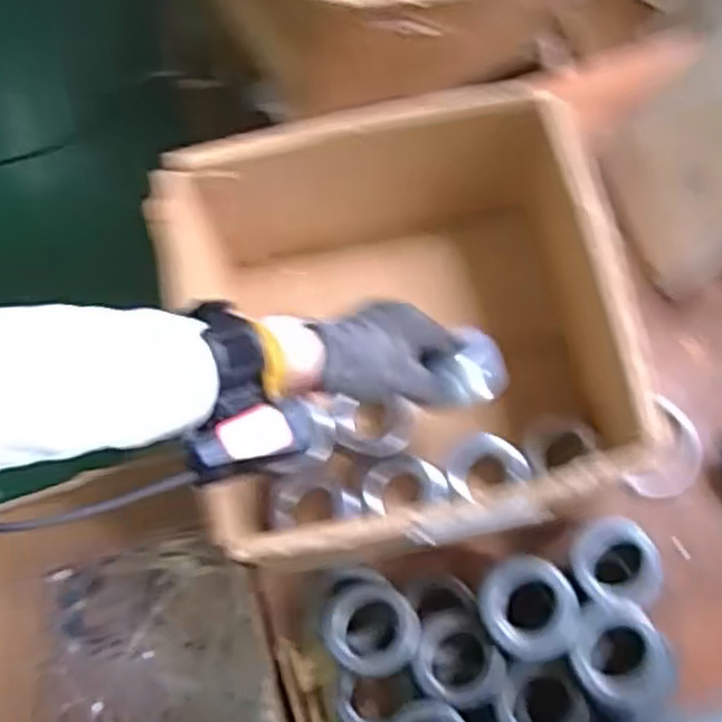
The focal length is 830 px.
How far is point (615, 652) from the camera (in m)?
0.595
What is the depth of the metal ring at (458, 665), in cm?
64.0
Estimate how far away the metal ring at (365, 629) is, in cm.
63.4
